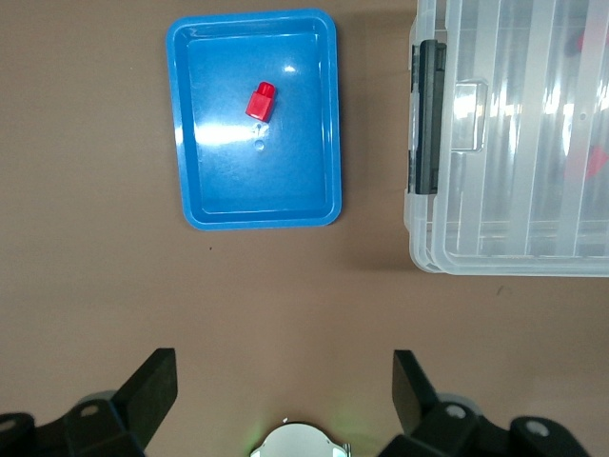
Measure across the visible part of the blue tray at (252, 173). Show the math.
Actual span ≈ 26.3 cm
Opposite edges: (174, 124), (338, 116)
Span in pixels = √((338 - 174)² + (124 - 116)²) = 164 px
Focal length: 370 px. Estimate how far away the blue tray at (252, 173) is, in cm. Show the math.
Distance from the camera = focal length × actual span / span in pixels = 370 × 26.3 / 164 = 59.3 cm
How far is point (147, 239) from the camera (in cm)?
65.7
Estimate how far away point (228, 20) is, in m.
0.556
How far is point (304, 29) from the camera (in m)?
0.573
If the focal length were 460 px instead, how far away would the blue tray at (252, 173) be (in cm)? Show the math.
Distance from the camera = focal length × actual span / span in pixels = 460 × 26.3 / 164 = 73.8 cm
